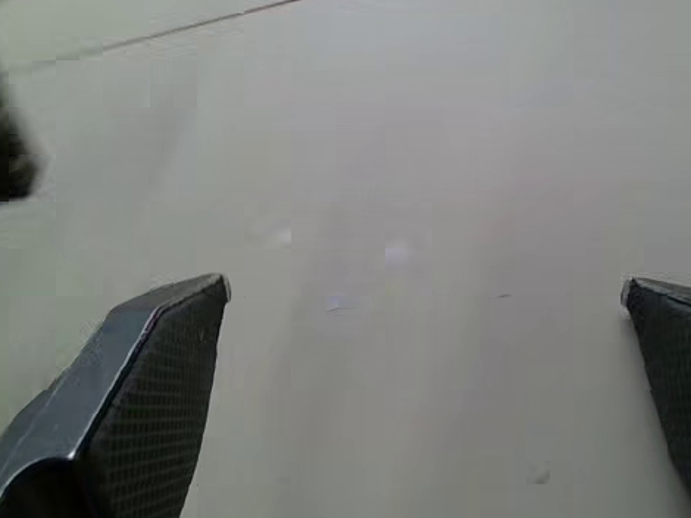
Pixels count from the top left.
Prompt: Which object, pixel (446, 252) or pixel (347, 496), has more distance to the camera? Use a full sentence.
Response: Between pixel (446, 252) and pixel (347, 496), the more distant from the lens is pixel (446, 252).

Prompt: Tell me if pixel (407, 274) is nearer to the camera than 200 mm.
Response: Yes

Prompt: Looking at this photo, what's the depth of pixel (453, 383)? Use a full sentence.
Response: Along the camera's viewing axis, pixel (453, 383) is 104 mm out.

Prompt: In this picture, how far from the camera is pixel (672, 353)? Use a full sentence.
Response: From where the picture was taken, pixel (672, 353) is about 82 mm away.

